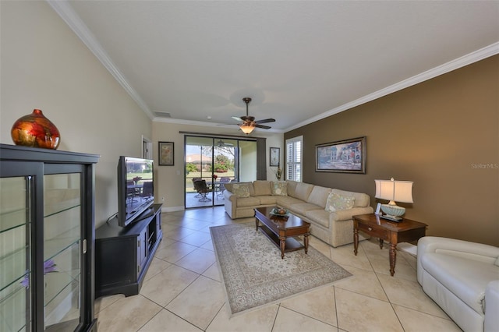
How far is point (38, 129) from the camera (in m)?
0.872
